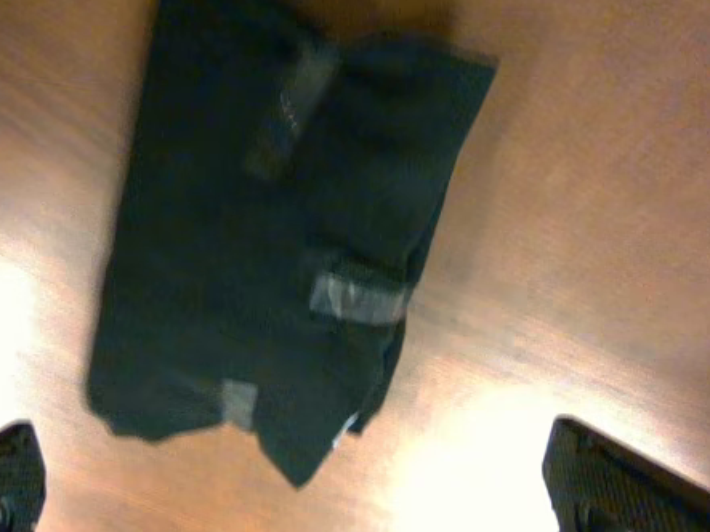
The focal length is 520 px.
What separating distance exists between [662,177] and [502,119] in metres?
0.074

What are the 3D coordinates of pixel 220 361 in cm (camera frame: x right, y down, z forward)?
(-5.8, 4.1, 21.8)

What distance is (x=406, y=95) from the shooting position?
19.3cm

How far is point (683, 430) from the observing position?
0.910ft

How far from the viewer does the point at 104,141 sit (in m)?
0.231

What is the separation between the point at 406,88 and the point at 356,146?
2.8 centimetres

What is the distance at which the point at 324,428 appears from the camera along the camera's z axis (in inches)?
8.80

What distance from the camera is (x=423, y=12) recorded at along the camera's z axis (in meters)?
0.217

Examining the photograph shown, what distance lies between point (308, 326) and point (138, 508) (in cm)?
19.5

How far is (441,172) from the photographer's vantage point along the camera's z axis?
0.668 feet

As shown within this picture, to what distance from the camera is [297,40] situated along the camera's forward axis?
0.635 feet

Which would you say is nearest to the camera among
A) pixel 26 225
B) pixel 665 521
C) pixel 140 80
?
pixel 665 521

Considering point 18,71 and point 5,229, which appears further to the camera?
point 5,229

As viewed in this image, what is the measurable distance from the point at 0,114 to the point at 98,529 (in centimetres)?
24.8

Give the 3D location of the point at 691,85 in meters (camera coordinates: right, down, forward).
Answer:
(0.137, -0.074, 0.226)

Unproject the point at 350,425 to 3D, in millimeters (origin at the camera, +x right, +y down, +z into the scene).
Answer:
(-3, 70, 229)

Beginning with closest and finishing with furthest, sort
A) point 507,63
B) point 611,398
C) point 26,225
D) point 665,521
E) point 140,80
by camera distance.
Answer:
1. point 665,521
2. point 140,80
3. point 507,63
4. point 26,225
5. point 611,398

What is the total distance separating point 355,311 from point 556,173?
0.111m

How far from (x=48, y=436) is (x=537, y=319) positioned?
27.5 centimetres

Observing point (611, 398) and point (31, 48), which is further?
point (611, 398)

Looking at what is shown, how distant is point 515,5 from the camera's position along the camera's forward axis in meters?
0.217

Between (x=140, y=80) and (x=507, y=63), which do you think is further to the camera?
(x=507, y=63)

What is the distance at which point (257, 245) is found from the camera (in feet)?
0.652
